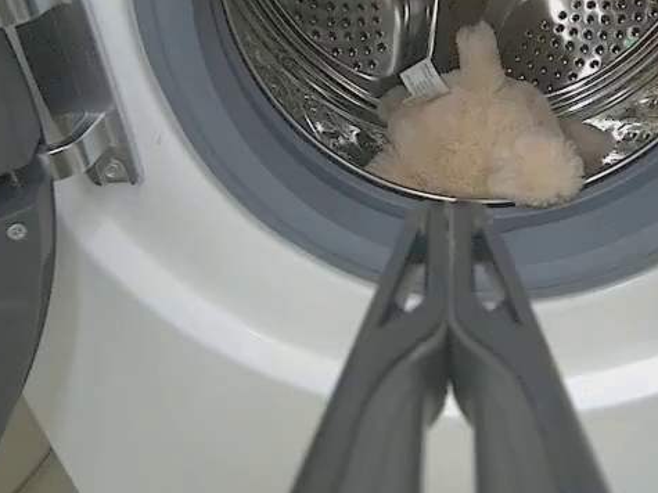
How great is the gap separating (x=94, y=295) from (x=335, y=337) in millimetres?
140

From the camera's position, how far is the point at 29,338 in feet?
1.186

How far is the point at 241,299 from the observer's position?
43.2 cm

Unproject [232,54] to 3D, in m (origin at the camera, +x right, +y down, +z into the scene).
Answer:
(-0.057, -0.112, 0.401)

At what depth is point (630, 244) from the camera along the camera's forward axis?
35.6cm

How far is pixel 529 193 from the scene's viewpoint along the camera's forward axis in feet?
1.422

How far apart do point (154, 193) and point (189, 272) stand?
56 mm

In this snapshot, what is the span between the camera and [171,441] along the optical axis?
49.2 centimetres

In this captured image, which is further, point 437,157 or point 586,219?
point 437,157

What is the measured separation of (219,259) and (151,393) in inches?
4.29

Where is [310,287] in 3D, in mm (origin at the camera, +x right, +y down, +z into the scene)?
(-11, 24, 419)

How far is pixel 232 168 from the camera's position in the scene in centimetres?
37.2

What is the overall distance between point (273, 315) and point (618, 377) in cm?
22.0

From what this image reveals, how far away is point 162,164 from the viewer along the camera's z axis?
1.249 feet

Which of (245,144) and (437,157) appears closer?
(245,144)

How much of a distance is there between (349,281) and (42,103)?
0.186m

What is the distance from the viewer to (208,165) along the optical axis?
373mm

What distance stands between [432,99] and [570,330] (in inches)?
7.86

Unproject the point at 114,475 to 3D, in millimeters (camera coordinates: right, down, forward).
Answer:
(-148, 161, 527)

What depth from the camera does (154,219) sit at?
1.321ft
